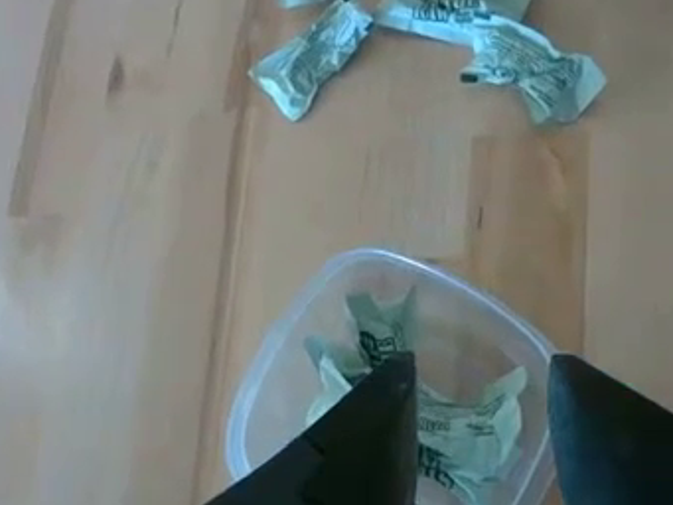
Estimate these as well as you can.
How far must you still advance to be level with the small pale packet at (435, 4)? The small pale packet at (435, 4) is 18 centimetres ahead.
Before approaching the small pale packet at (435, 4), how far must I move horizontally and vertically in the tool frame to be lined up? The in-plane displacement from the gripper axis to the small pale packet at (435, 4) amounts to 1 centimetre left and 7 centimetres up.
